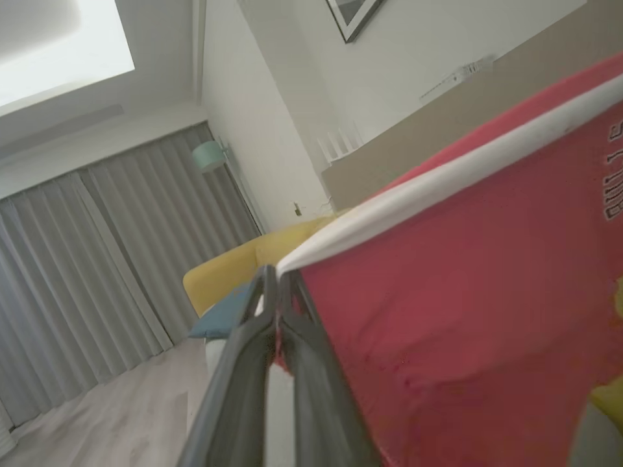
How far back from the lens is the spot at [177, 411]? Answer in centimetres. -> 169.9 centimetres
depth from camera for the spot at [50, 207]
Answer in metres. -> 2.877 metres
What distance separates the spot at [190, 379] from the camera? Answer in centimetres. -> 208.3 centimetres
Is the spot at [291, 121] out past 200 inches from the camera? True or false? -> false
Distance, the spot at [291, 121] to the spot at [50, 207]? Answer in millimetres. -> 2753 millimetres
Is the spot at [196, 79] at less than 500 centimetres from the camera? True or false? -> true
